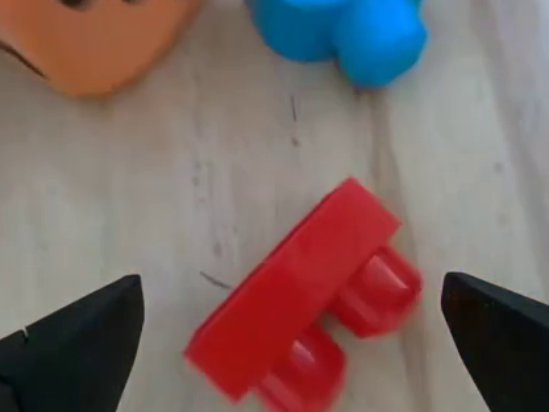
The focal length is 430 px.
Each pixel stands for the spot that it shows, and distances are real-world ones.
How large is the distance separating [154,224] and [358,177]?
0.074 metres

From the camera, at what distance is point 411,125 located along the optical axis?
15.6 cm

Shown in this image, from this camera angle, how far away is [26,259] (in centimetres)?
14.6

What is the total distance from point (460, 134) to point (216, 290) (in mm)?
102

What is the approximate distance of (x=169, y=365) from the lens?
0.139 m

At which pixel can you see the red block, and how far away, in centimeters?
(307, 307), 11.3 centimeters

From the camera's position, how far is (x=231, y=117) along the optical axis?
0.158 m

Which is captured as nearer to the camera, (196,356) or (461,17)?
(196,356)

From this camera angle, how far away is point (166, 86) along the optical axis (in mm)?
161

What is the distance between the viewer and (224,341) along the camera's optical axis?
0.111 meters

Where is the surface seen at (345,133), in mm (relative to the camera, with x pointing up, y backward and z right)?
(26, -156, 25)

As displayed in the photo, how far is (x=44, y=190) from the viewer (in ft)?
0.499

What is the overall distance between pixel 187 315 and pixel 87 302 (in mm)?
59

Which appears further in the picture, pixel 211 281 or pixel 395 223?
pixel 211 281

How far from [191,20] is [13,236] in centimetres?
10.5

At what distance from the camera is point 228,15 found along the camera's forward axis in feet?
0.548

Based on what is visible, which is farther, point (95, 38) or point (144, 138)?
point (144, 138)

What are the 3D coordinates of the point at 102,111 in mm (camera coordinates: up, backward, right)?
(36, -159, -66)
